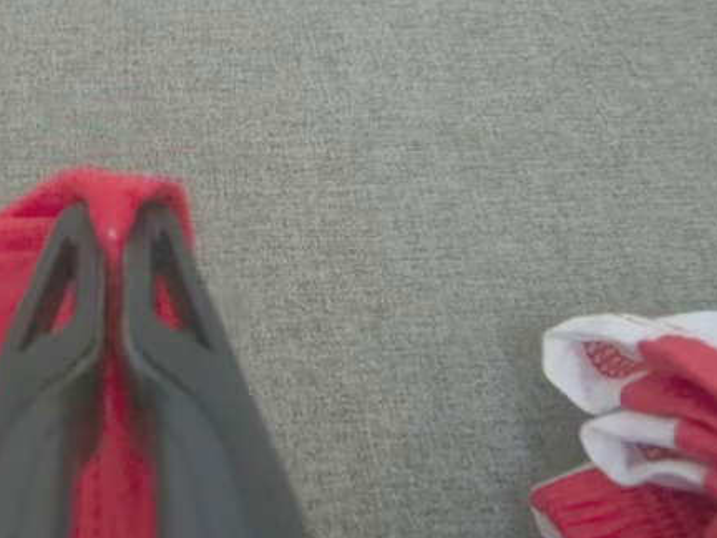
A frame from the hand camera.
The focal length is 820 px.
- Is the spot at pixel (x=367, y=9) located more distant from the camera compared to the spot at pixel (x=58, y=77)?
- Yep.
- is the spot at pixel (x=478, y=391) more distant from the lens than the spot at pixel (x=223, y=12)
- Nope.
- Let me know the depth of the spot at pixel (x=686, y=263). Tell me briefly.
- 7.9 inches, roughly.
